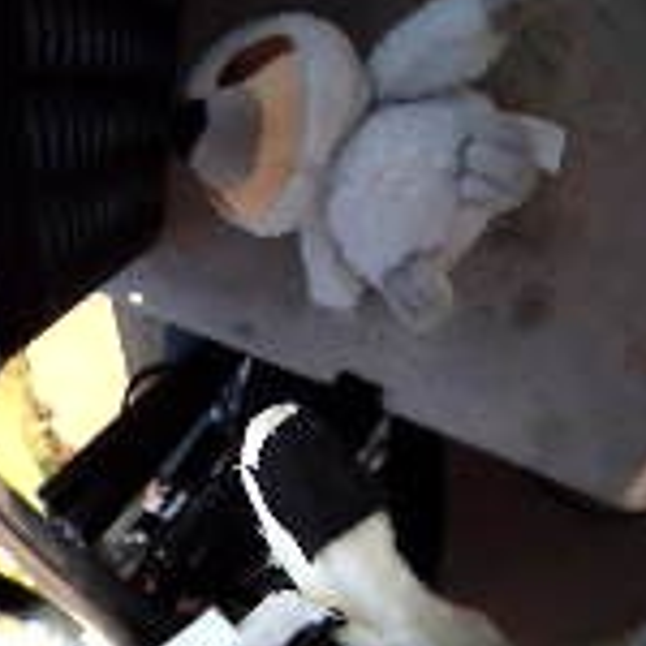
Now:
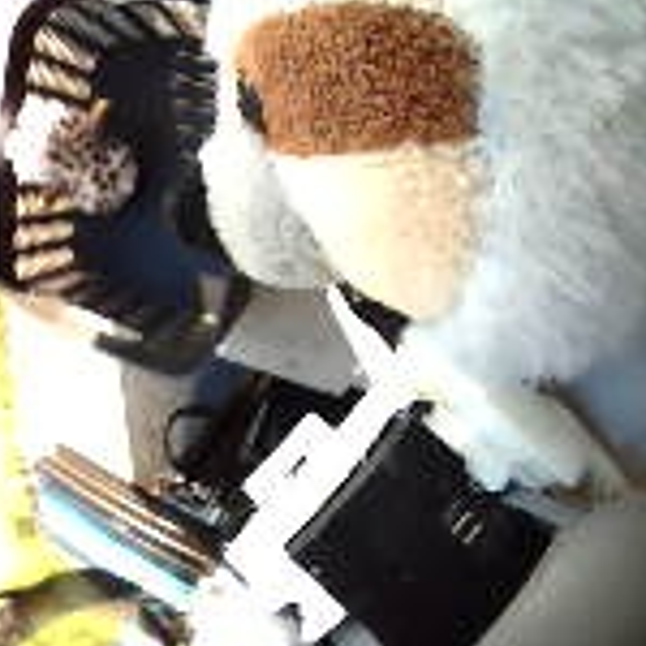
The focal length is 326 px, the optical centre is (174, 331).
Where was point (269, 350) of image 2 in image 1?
[208, 309]
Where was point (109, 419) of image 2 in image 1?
[113, 366]
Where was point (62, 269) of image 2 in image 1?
out of view
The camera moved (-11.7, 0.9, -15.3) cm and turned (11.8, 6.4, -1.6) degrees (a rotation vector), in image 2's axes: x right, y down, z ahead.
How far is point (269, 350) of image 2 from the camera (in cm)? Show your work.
Same point in image 1: (208, 309)
Lens distortion: small
Without the rotation = (208, 309) rotated by (-11.8, -6.4, 1.6) degrees = (171, 377)
Shift in x = 171 - 269 = -98 px
Pixels from centre = 171 - 174 = -3 px
Depth = (focal length · move right - pixels from centre · move ahead) / shift = (326 · (-11.7) - (-3) · (-15.3)) / (-98) = (-3814.2 - 45.9) / (-98) = -3860.1 / (-98) = 39.4 cm
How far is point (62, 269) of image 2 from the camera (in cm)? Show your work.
Same point in image 1: out of view, so can't triangulate
Estimated depth ≈ 44.5 cm
